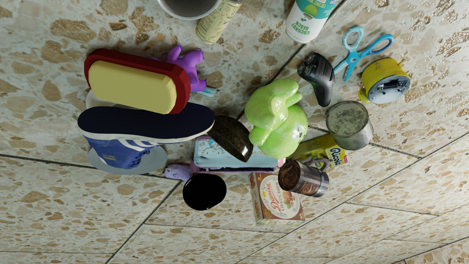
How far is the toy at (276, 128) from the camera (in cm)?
68.5
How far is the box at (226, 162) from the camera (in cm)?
83.6
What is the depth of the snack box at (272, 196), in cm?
96.5
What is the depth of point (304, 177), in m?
0.81
